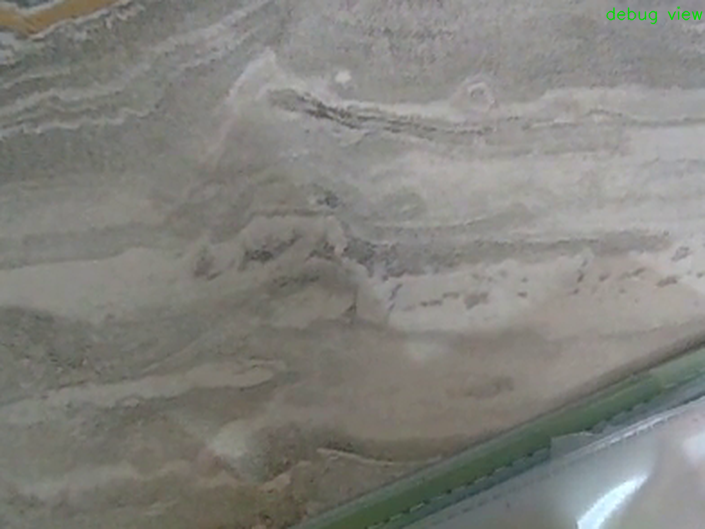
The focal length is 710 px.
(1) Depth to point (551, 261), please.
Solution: 9.3 cm
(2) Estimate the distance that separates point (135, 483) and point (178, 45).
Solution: 5.3 cm
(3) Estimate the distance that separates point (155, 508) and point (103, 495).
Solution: 0.6 cm
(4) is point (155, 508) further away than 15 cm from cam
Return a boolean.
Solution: false
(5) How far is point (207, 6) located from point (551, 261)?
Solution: 5.3 cm
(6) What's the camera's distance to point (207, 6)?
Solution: 8.6 cm
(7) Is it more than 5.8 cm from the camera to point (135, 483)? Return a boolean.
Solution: true
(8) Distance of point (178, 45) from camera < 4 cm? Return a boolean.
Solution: false
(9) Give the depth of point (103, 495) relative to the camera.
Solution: 8.9 cm
